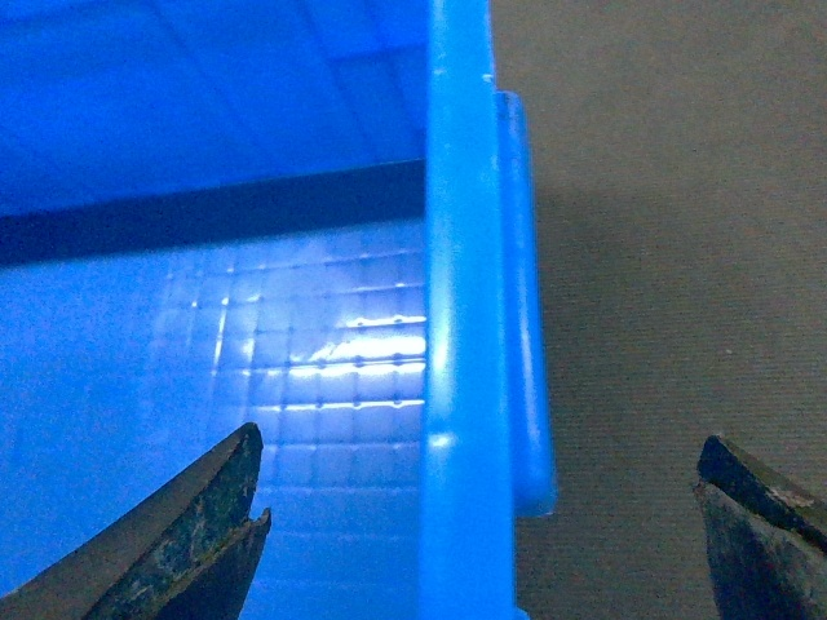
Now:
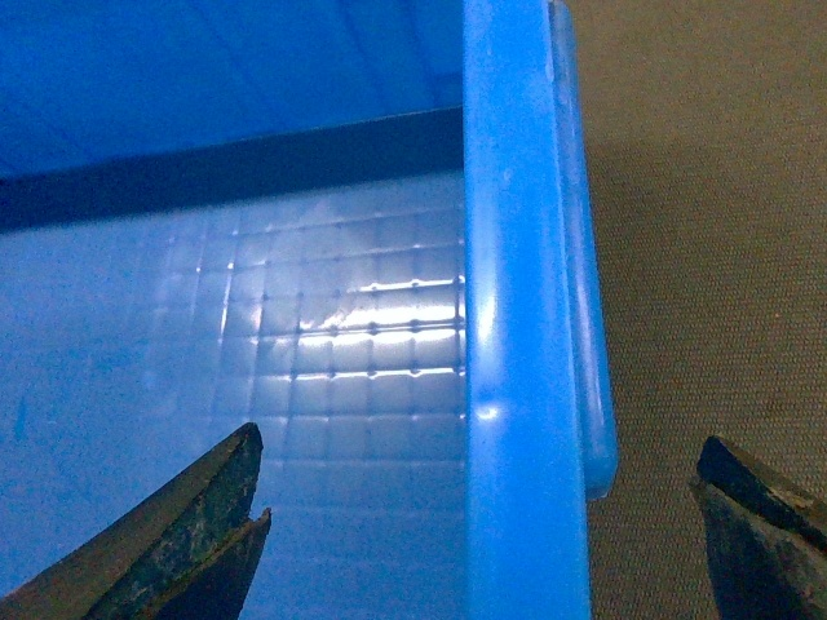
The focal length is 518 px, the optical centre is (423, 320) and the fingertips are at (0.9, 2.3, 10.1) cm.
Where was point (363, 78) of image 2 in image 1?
[353, 130]
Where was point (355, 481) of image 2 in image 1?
[340, 506]
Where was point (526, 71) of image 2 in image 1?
[476, 161]
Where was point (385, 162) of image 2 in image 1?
[373, 206]
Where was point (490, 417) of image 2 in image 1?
[440, 445]
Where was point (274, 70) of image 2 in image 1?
[270, 122]
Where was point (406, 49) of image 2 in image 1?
[392, 106]
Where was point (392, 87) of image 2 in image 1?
[379, 138]
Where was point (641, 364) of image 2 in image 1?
[606, 396]
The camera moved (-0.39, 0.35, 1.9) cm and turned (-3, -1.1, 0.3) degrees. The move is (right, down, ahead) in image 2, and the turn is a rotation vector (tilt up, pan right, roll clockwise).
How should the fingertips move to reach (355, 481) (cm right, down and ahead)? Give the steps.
In image 1: (340, 506)
Lens distortion: small
Corrected for the turn = (340, 506) rotated by (3, 1.1, -0.3) degrees = (352, 476)
Disparity in y = 476 − 481 = -5 px, too small to triangulate
Depth ≈ 23.4 cm
Right of the camera = (x − centre x) × depth ÷ focal length = (355 − 423) × 23.4 ÷ 518 = -3.1 cm
Down from the camera = (y − centre y) × depth ÷ focal length = (481 − 320) × 23.4 ÷ 518 = 7.3 cm
Offset = (right, down, depth) − fingertips = (-3.1, 7.3, 23.4) − (0.9, 2.3, 10.1) = (-4.0, 5.0, 13.3) cm
Is that point where the fingertips would close? no
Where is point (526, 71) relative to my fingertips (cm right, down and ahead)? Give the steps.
In image 1: (476, 161)
Lens distortion: small
Corrected for the turn = (476, 161) rotated by (3, 1.1, -0.3) degrees = (486, 130)
Disparity in y = 130 − 71 = 59 px
Pixels from centre = 130 − 320 = -190 px
Depth = (focal length × move down − pixels from centre × move ahead) ÷ disparity = (518 × 0.35 − (-190) × 1.9) ÷ 59 = (181.3 − (-361)) ÷ 59 = 542.3 ÷ 59 = 9.2 cm
Right of the camera = (x − centre x) × depth ÷ focal length = (526 − 423) × 9.2 ÷ 518 = 1.8 cm
Down from the camera = (y − centre y) × depth ÷ focal length = (71 − 320) × 9.2 ÷ 518 = -4.4 cm
Offset = (right, down, depth) − fingertips = (1.8, -4.4, 9.2) − (0.9, 2.3, 10.1) = (0.9, -6.7, -0.9) cm
Is that point where the fingertips would close? no
